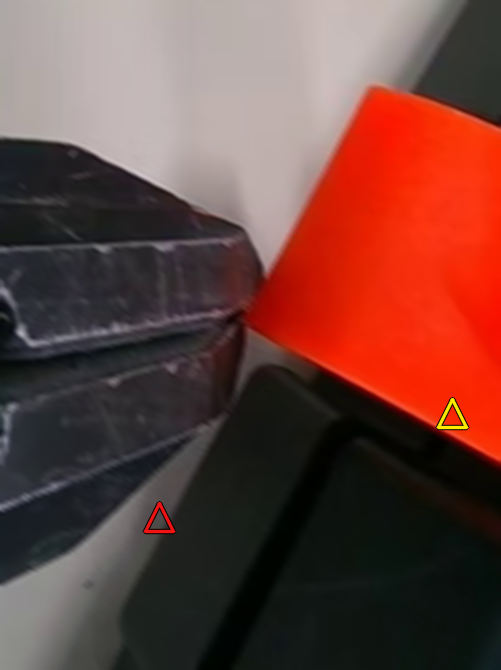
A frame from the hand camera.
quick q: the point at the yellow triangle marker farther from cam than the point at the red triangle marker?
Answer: Nope.
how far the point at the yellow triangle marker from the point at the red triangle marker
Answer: 6.3 centimetres.
